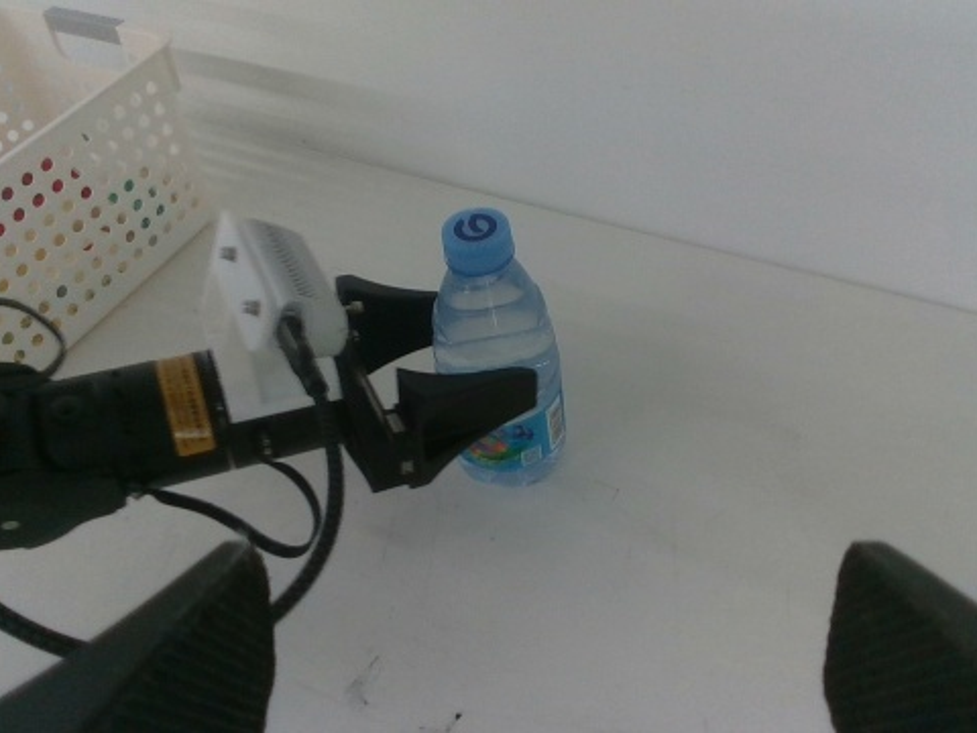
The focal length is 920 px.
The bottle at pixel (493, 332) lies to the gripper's left.
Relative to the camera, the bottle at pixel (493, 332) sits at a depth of 420 mm.
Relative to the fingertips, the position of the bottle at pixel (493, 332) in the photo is higher.
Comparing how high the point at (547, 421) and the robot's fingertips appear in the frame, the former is higher.
